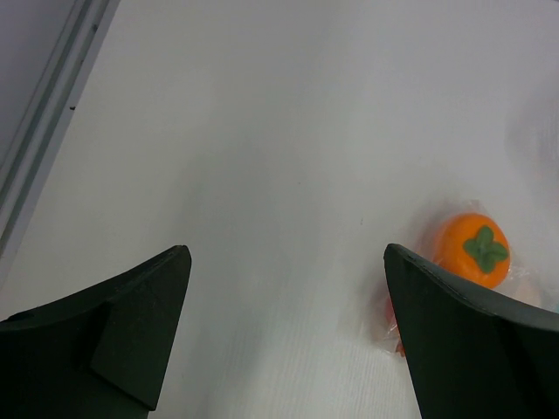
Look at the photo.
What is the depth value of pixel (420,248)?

It's roughly 40.2 cm from the lens.

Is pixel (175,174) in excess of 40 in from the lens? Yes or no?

no

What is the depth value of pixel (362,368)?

36.4 cm, roughly.

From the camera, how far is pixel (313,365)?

Approximately 35.8 cm.

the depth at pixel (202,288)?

Pixel (202,288) sits about 36.0 cm away.

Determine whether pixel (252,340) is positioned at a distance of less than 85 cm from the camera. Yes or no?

yes

